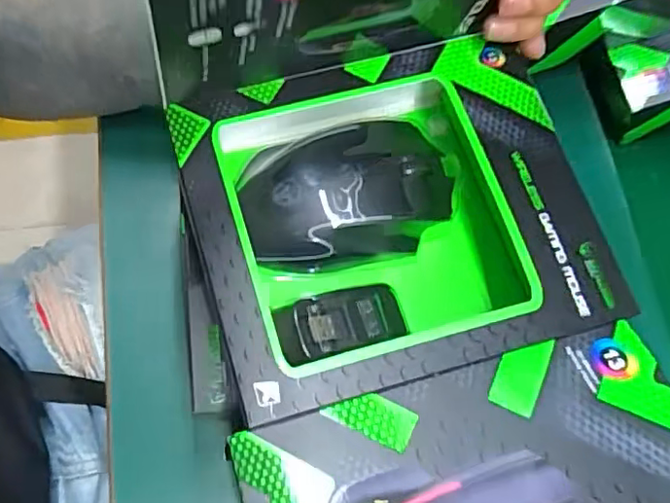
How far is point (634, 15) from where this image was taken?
1.294 feet

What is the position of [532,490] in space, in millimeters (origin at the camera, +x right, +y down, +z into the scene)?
(75, 92, 239)

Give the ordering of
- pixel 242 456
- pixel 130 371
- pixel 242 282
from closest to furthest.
pixel 242 456, pixel 242 282, pixel 130 371

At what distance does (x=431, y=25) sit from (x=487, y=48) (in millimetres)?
37

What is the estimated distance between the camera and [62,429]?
46.2cm

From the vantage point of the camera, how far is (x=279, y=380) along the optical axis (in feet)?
0.82

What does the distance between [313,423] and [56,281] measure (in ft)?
1.19

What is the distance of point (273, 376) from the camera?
0.821 ft

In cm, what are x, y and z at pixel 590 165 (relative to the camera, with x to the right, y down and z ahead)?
(17.2, -5.8, 43.2)

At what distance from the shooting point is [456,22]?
297 mm

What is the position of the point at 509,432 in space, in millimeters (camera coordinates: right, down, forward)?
(69, 73, 251)

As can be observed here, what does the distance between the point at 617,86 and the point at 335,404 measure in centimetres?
30.1

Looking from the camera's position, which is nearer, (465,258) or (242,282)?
(242,282)

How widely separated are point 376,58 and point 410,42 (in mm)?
19

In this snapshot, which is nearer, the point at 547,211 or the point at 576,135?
the point at 547,211

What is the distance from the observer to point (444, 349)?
26.5cm

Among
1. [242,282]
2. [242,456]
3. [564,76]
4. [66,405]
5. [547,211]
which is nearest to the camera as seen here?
[242,456]

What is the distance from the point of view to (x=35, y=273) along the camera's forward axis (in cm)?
51.2

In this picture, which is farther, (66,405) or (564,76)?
(66,405)

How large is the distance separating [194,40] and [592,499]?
23.2cm

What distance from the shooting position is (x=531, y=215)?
293 millimetres

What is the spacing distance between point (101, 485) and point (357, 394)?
311 mm

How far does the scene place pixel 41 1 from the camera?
309 mm
